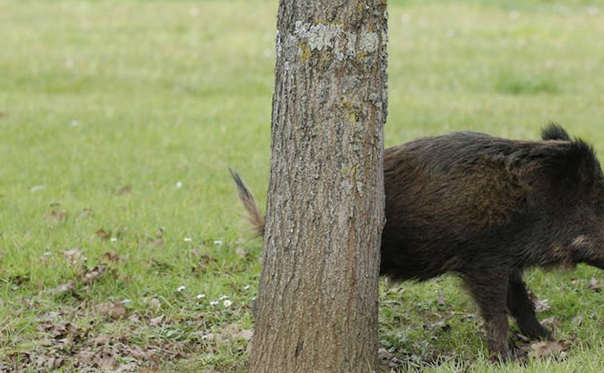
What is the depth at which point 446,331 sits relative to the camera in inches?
573

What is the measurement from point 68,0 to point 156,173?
1862cm

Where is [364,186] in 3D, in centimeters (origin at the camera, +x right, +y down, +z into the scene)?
(29, 0, 1222)

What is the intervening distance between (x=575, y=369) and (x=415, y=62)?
57.7 feet

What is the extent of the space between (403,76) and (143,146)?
7.23 metres

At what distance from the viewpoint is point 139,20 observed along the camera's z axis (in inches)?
1334

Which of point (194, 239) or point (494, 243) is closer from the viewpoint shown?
point (494, 243)

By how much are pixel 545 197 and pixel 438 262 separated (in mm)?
651

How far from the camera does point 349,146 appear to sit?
12.1 metres

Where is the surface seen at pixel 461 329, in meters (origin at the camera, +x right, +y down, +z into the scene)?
(0.90, 0.81, 14.58)

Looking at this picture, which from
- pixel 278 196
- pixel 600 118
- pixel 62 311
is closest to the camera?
pixel 278 196

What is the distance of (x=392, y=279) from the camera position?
13.8 m

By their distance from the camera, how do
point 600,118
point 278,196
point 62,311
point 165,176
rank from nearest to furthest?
point 278,196 → point 62,311 → point 165,176 → point 600,118

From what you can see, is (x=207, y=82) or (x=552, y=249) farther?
(x=207, y=82)

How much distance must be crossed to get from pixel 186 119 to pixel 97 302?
8.63m

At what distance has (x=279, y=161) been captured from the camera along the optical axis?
40.4 feet

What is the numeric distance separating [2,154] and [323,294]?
8.56 meters

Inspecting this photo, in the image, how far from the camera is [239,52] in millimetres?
30184

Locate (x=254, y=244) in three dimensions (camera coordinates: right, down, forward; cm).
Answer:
(-30, 37, 1665)

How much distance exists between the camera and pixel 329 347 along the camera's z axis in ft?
40.7

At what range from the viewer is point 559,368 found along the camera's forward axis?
39.7ft

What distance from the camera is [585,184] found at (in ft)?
44.2

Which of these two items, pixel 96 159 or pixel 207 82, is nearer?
pixel 96 159
